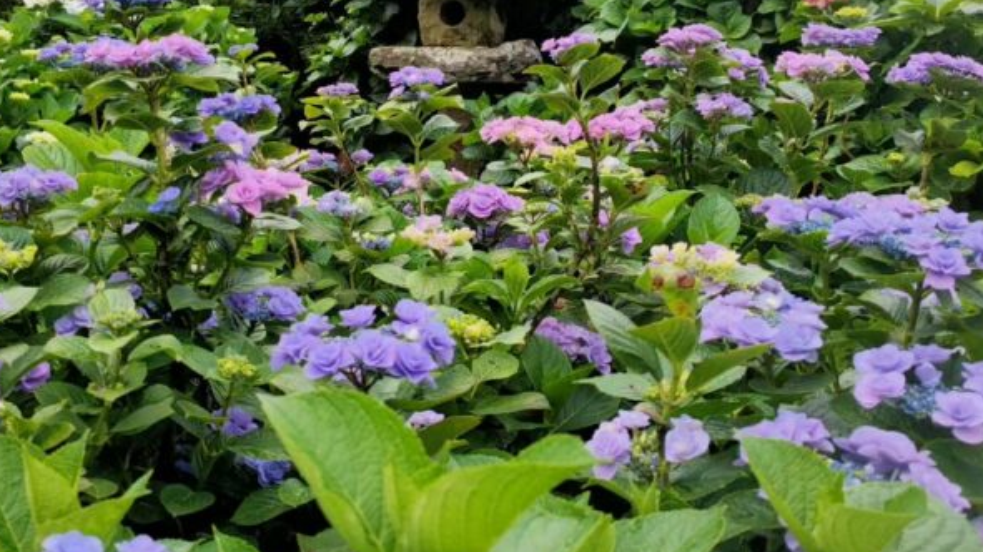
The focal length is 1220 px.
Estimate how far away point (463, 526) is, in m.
0.728
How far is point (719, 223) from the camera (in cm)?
176.4
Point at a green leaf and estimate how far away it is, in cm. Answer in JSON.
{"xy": [351, 463], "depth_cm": 80.4}
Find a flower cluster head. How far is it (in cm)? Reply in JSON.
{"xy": [895, 233], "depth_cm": 116.7}
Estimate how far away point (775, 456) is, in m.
0.870
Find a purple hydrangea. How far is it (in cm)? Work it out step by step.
Position in the image: (130, 55)
Edge pixels: (40, 55), (215, 57)
Size in pixels = √((215 - 40)² + (57 - 55)²) = 175 px
Actual size ≈ 22.0 cm
Depth = focal length · actual size / size in pixels = 1220 · 22.0 / 175 = 153.4 cm
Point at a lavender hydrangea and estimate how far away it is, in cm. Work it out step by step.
Position in the image: (765, 320)
Edge pixels: (702, 308), (820, 331)
Size in pixels = √((820 - 702)² + (331 - 308)²) = 120 px
Actual size ≈ 11.4 cm
Depth = focal length · actual size / size in pixels = 1220 · 11.4 / 120 = 115.9 cm
